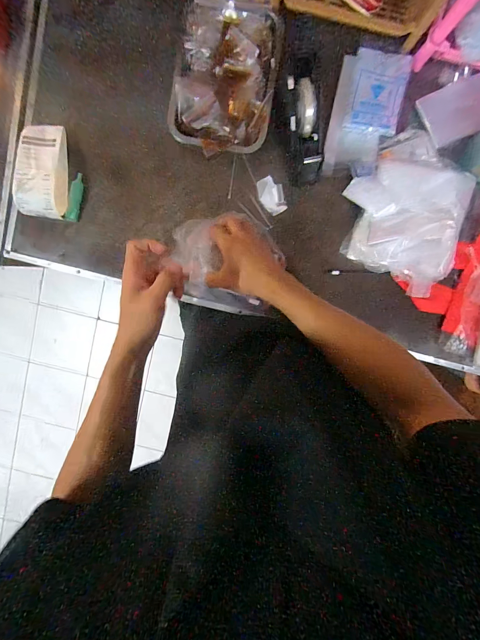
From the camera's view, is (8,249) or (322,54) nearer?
(322,54)

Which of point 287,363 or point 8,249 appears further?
point 8,249

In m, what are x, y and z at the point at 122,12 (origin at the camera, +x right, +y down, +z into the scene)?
(-0.223, -0.584, 0.575)

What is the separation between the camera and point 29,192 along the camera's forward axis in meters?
0.61

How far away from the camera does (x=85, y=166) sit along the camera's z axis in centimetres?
64.4

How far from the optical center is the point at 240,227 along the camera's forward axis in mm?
482

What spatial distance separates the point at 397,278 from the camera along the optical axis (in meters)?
0.64

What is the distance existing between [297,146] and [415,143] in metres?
0.23

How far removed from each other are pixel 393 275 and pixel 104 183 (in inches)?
25.50

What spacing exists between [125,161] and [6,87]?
0.29 metres

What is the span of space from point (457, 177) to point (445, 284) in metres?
0.21

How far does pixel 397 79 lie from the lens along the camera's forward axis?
586 millimetres

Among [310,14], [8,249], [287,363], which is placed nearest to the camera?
[287,363]

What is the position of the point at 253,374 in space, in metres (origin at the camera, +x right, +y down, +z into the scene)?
(0.021, 0.085, 0.473)

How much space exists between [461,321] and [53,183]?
897 mm

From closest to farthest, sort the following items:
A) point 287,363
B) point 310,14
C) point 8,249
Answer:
point 287,363 < point 310,14 < point 8,249

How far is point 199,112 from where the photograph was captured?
595mm

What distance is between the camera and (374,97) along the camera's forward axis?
595 millimetres

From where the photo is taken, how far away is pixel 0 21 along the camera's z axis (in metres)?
0.59

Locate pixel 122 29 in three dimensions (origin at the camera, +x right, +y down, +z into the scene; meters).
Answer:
(-0.225, -0.556, 0.580)

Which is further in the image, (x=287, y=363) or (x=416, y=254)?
(x=416, y=254)

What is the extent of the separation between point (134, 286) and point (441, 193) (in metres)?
0.62

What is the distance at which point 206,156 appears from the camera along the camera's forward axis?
2.013ft
